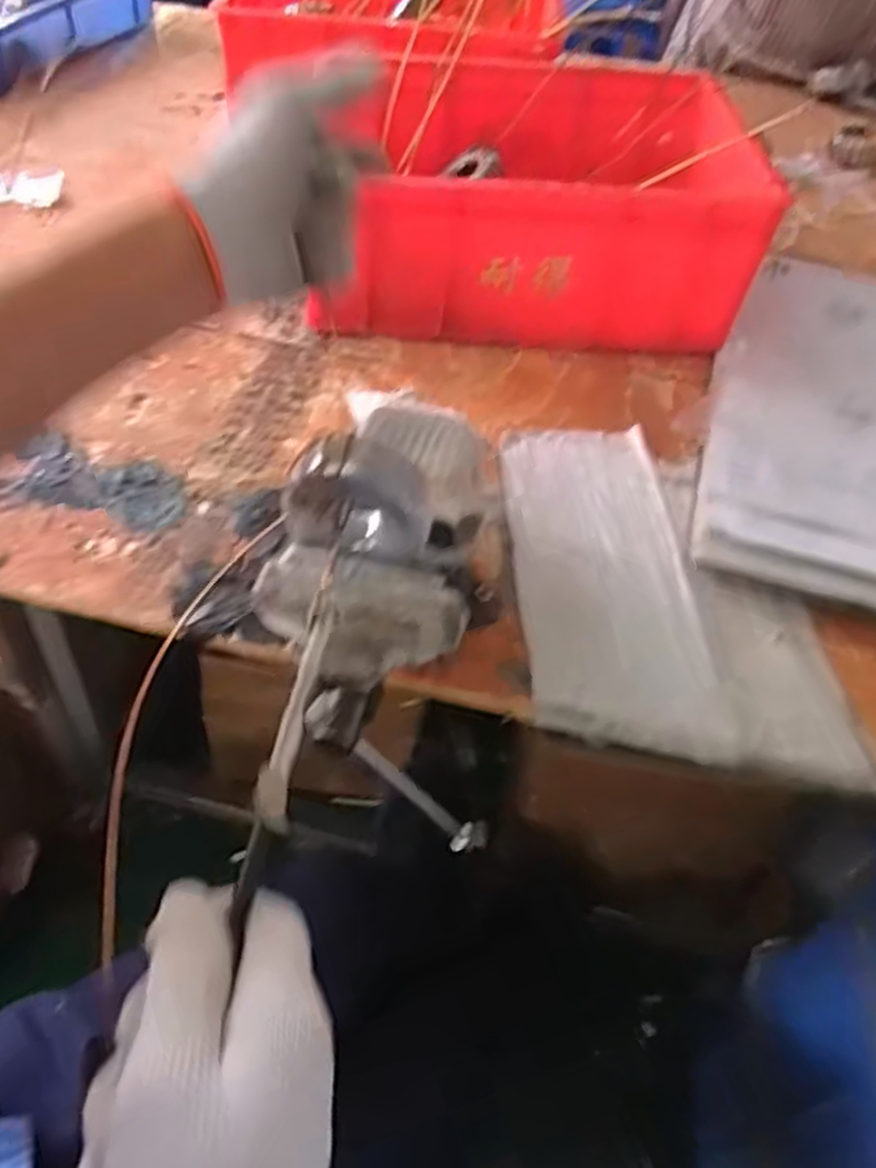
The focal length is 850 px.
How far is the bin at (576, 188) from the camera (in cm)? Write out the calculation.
Endpoints: (363, 191), (782, 216)
Real size ≈ 41.2 cm
Size in the image = sqrt((782 - 363)^2 + (216 - 191)^2) = 420 px
Depth = focal length * real size / size in the image = 850 * 41.2 / 420 = 83.4 cm
